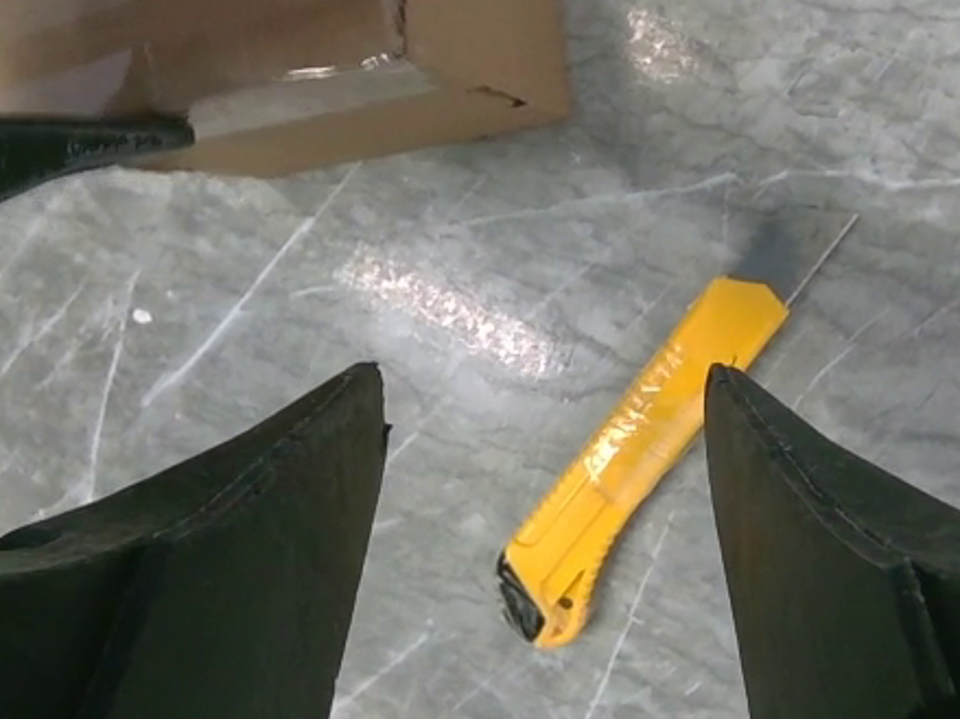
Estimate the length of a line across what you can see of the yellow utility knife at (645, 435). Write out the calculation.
Physical size ≈ 14.3 cm
Endpoints: (517, 628), (786, 226)
Apparent size = sqrt((786 - 517)^2 + (628 - 226)^2) = 484 px
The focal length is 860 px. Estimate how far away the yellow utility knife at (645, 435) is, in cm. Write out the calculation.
Distance = focal length * physical size / apparent size = 860 * 14.3 / 484 = 25.4 cm
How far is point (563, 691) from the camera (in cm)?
27.3
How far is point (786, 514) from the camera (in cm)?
9.1
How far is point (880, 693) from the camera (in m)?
0.063
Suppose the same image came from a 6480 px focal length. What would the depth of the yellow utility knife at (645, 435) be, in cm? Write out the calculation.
Distance = focal length * physical size / apparent size = 6480 * 14.3 / 484 = 191.5 cm
